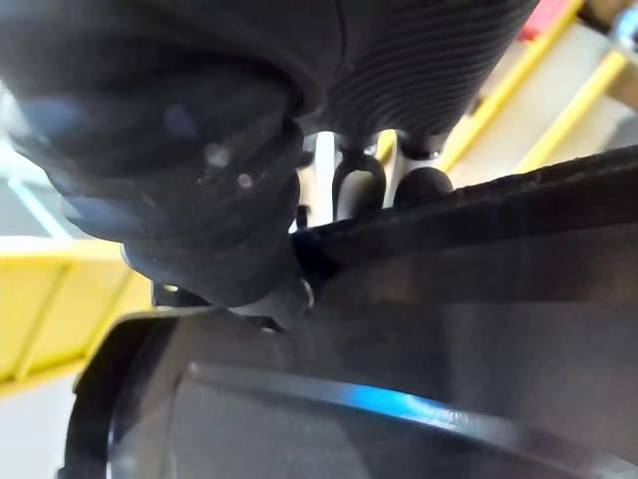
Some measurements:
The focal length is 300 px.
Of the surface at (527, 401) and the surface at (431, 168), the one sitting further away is the surface at (431, 168).
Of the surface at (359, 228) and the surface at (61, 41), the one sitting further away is the surface at (359, 228).
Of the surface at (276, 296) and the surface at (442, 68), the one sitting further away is the surface at (276, 296).
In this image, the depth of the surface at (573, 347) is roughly 8.8 cm.
